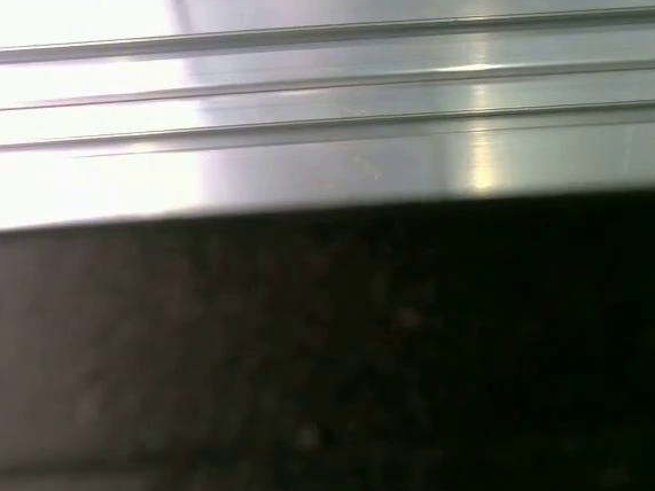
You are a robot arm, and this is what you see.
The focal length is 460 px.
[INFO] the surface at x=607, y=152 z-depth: 19 cm
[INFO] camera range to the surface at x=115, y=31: 19 cm
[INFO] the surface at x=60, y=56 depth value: 19 cm
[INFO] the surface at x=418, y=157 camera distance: 19 cm
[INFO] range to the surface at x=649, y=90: 19 cm
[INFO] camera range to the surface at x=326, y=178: 19 cm
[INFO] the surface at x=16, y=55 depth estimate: 19 cm
